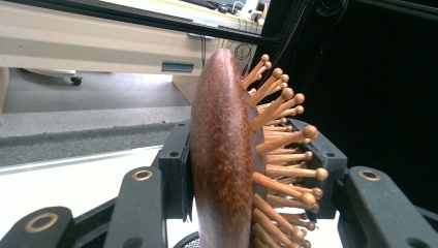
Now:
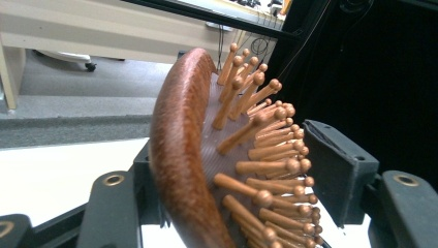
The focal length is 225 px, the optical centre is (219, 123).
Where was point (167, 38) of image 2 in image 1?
[150, 49]
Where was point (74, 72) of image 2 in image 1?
[60, 87]
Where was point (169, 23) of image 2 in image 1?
[151, 34]
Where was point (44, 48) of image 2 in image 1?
[27, 65]
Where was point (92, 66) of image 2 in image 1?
[78, 80]
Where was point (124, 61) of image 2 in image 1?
[110, 73]
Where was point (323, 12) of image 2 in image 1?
[300, 17]
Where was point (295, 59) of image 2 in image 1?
[277, 63]
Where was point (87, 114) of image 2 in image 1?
[73, 128]
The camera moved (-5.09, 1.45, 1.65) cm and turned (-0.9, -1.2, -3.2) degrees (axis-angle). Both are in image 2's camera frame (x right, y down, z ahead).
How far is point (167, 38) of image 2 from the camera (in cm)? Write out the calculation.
Same point in image 1: (150, 49)
Lens distortion: small
Without the rotation = (150, 49) rotated by (0.9, 1.2, 3.2) degrees = (159, 42)
Shift in x = 159 − 167 = -8 px, too small to triangulate
Depth ≈ 124.5 cm
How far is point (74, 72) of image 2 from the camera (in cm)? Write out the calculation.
Same point in image 1: (60, 87)
Lens distortion: small
Without the rotation = (60, 87) rotated by (0.9, 1.2, 3.2) degrees = (69, 75)
Shift in x = 69 − 74 = -5 px, too small to triangulate
Depth ≈ 151.3 cm
